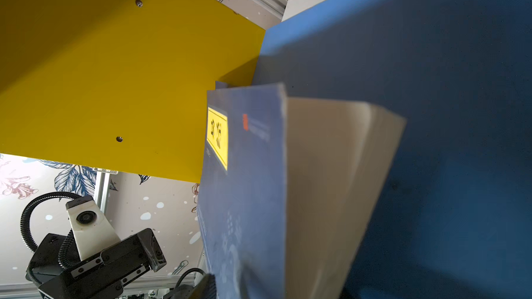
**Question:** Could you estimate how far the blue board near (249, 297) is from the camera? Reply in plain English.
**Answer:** In camera coordinates, the blue board near (249, 297) has a depth of 3.9 inches.

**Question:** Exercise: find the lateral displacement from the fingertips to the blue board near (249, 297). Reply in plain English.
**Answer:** The left/right displacement of the blue board near (249, 297) relative to the tool tip is 0.3 inches left.

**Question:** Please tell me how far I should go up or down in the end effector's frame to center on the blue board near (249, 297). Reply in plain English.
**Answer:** In the gripper frame, the vertical correction needed to align with the blue board near (249, 297) is 0.4 inches down.

